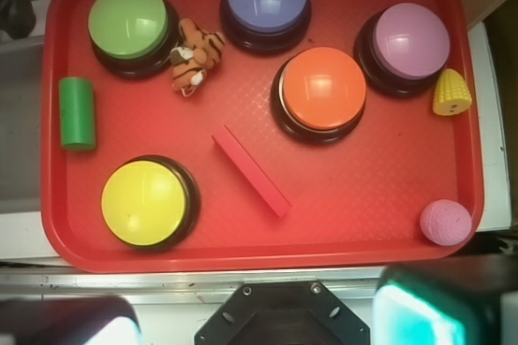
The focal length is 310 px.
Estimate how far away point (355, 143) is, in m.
0.289
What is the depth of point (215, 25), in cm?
29.2
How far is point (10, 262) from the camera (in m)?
0.294
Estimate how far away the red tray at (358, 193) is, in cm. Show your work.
Actual size ≈ 40.8 cm
Opposite edges: (42, 123), (478, 123)
Size in the image = 478 - 42 = 436 px
Depth = focal length × actual size / size in the image = 310 × 40.8 / 436 = 29.0 cm
